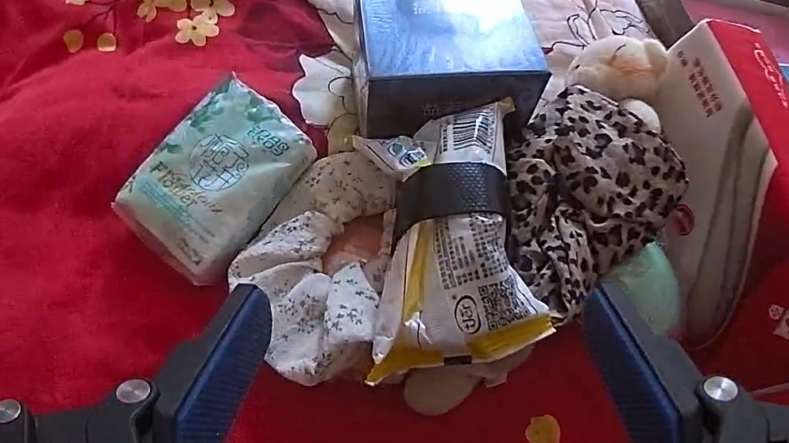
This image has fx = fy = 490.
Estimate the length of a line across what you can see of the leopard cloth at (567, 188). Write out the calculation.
Physical size ≈ 6.6 cm
Edge pixels: (520, 140), (633, 254)
Size in pixels = √((633 - 520)² + (254 - 140)²) = 161 px
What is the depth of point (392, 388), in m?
0.18
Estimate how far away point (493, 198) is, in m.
0.16
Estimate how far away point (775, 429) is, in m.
0.06
